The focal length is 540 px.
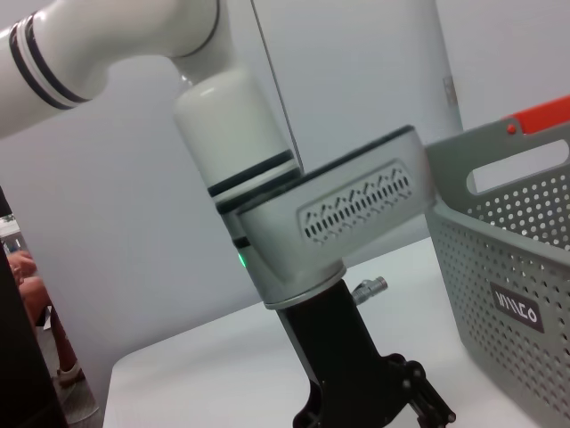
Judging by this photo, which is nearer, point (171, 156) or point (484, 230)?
point (484, 230)

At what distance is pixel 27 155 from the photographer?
2.463ft

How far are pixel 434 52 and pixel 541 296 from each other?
581mm

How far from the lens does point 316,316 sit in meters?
0.353

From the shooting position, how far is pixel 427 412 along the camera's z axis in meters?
0.383

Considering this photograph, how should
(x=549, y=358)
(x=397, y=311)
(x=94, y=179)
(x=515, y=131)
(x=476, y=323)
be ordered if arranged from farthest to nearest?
(x=94, y=179) → (x=397, y=311) → (x=515, y=131) → (x=476, y=323) → (x=549, y=358)

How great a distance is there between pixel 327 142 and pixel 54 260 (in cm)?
43.5

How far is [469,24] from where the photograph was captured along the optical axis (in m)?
0.749

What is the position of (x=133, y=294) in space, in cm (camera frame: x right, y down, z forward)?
(-23.4, 11.6, 80.4)

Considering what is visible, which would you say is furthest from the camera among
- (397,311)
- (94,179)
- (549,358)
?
(94,179)

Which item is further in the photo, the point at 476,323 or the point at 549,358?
the point at 476,323

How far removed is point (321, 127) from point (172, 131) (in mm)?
221

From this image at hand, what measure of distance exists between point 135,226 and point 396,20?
19.29 inches

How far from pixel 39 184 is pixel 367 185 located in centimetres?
58.1

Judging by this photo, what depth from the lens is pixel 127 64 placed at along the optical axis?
2.469 ft

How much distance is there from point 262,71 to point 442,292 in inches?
15.78

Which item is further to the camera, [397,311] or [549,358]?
[397,311]

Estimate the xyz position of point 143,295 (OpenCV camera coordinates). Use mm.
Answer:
(-219, 118, 807)

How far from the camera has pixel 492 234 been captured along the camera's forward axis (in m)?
0.352

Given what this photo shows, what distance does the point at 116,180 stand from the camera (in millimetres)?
776

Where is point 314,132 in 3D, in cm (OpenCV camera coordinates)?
(3.7, -12.8, 82.0)

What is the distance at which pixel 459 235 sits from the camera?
0.420 m

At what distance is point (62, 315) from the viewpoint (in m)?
0.792
